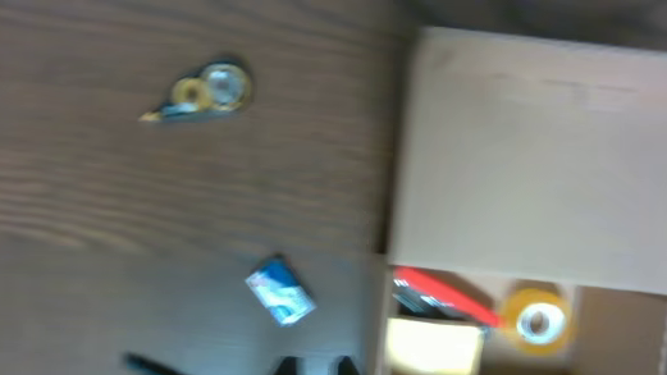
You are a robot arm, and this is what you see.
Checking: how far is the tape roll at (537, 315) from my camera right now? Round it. 36 centimetres
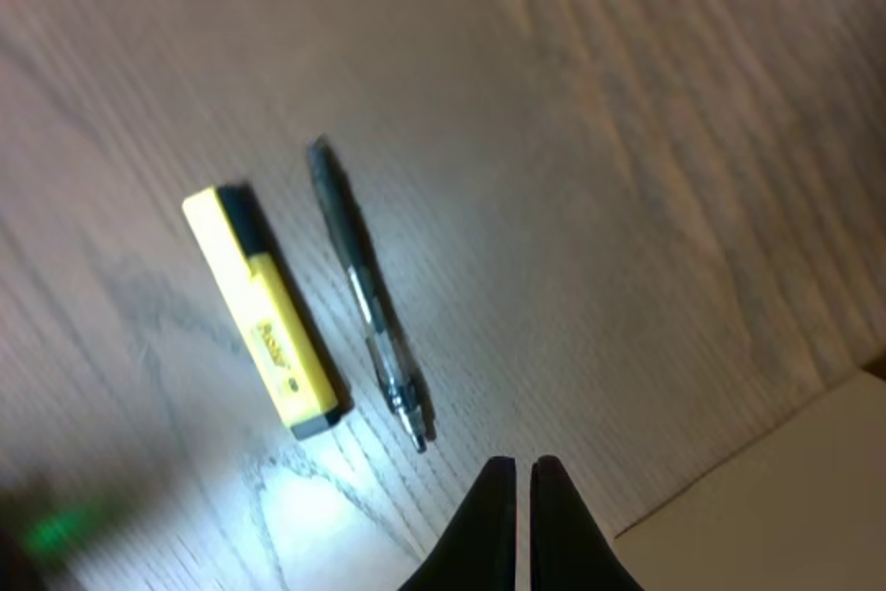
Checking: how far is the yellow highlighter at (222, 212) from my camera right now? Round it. 22 centimetres
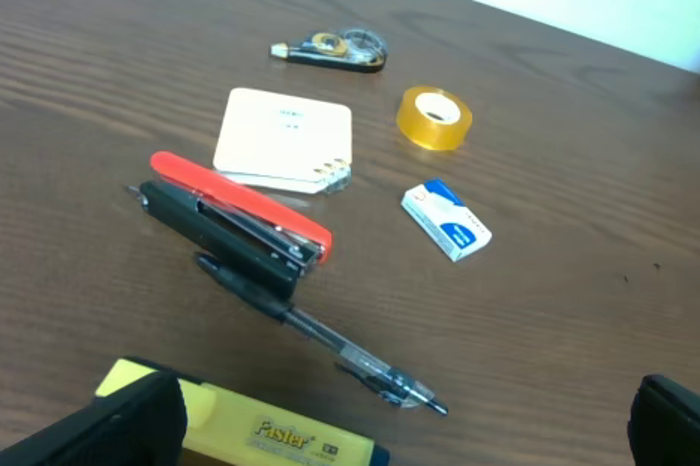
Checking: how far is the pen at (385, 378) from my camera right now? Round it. 23 centimetres
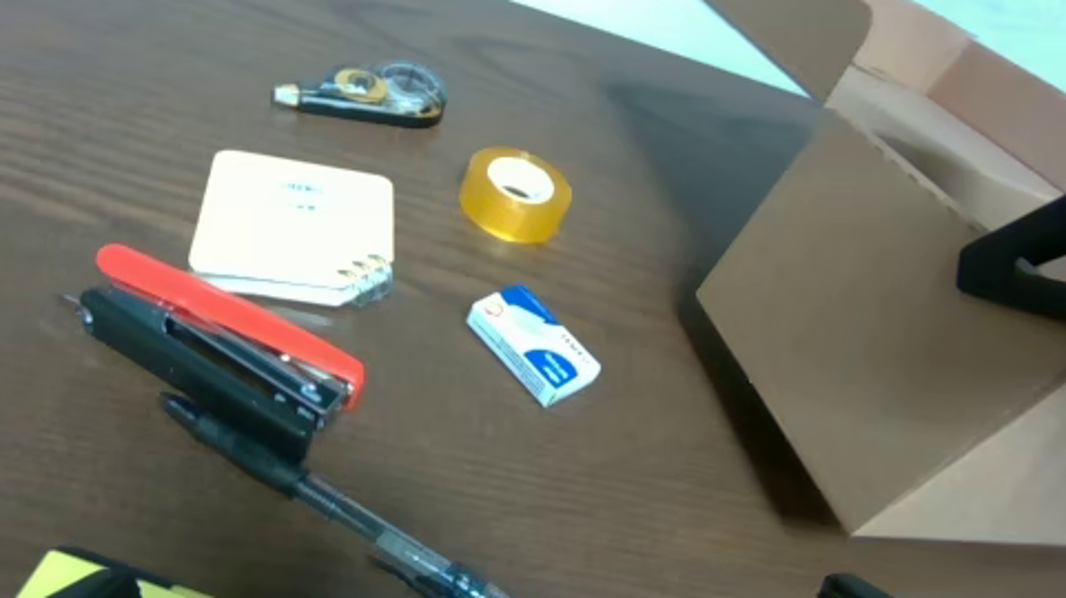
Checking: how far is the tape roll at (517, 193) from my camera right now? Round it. 36 centimetres
